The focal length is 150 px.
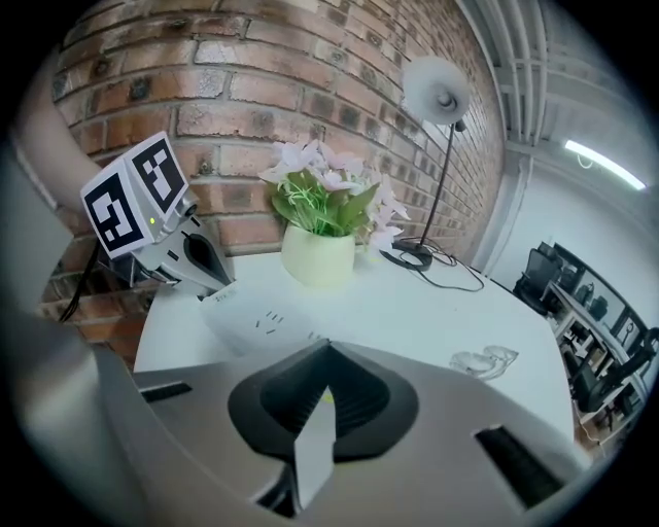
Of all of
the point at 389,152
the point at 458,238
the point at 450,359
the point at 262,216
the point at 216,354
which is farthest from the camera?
the point at 458,238

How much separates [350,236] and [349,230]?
14 millimetres

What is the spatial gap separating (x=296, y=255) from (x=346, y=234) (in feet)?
0.261

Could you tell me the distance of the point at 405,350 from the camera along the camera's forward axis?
5.89 inches

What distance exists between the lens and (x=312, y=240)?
0.661 feet

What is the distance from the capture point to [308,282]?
22.4 cm

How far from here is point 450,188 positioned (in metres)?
0.603

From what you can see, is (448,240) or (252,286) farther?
(448,240)

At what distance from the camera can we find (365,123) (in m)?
0.261

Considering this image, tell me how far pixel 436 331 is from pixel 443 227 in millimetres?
812

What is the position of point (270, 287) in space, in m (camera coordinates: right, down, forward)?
(-0.081, 0.036, 0.209)

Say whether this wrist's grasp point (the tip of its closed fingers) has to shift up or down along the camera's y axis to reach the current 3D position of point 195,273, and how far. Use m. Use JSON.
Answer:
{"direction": "up", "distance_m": 0.041}

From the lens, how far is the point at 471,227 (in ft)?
4.055

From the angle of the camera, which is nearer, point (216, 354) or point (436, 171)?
point (216, 354)

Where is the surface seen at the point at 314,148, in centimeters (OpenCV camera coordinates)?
(-1.6, -14.0, 16.6)

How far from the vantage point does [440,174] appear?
497mm

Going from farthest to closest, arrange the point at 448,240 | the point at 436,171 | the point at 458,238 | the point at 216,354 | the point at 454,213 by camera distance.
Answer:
the point at 458,238 → the point at 448,240 → the point at 454,213 → the point at 436,171 → the point at 216,354

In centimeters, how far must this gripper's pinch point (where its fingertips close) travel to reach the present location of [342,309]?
9.4

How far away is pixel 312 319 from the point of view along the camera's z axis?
0.567 ft

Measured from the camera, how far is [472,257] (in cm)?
232.1

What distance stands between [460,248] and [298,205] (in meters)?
1.745

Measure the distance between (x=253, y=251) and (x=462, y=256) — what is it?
7.214 feet

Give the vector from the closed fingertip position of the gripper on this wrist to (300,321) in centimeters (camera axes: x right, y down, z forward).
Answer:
(-2.4, 1.5, 6.0)

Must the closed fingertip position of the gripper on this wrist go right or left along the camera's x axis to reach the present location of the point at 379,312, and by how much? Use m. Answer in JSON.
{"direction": "right", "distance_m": 0.078}

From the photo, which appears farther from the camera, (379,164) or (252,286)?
(379,164)

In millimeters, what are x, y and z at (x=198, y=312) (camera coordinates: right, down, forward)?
(-149, 58, 142)

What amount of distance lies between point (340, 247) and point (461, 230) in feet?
4.505
